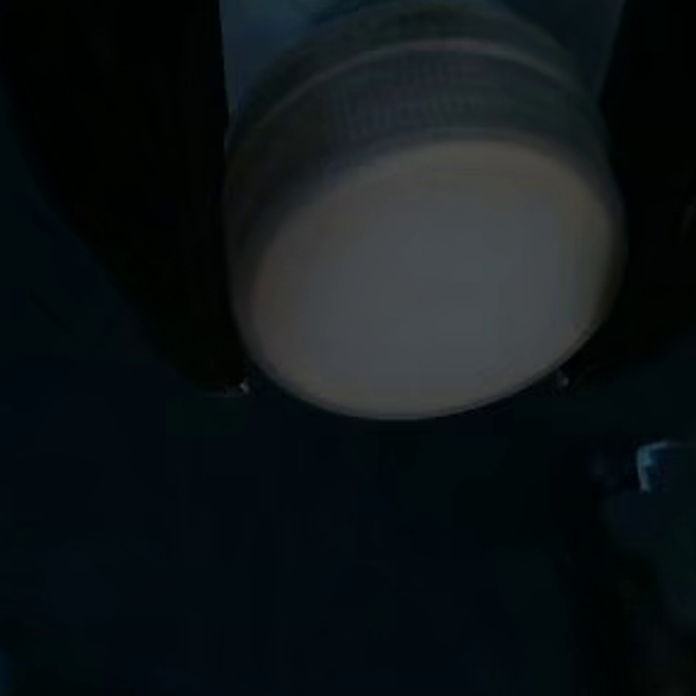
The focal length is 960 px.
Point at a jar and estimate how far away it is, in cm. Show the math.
Pixel: (422, 232)
Edges: (229, 157), (605, 157)
Span in the image = 605 - 229 = 376 px
Actual span ≈ 2.9 cm
Distance = focal length * actual span / span in the image = 960 * 2.9 / 376 = 7.4 cm
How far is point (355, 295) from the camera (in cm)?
7.8
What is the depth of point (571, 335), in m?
0.084
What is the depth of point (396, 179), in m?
0.070
